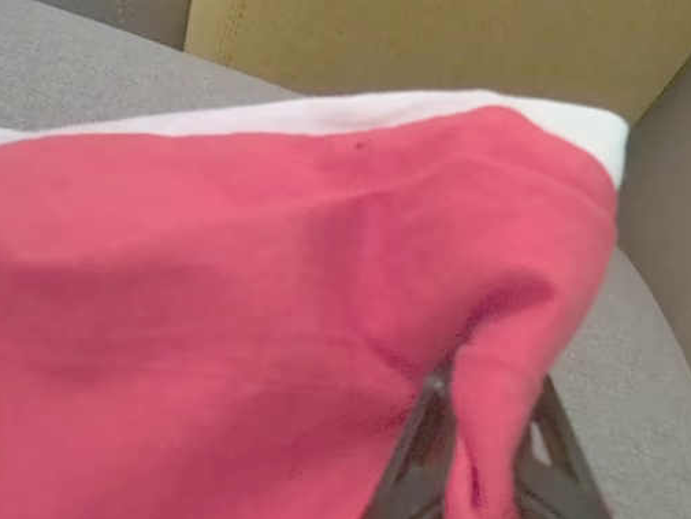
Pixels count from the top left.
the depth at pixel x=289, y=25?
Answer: 427 millimeters
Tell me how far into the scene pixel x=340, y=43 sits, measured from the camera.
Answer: 427 millimeters
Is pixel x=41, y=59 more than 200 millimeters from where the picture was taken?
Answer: Yep
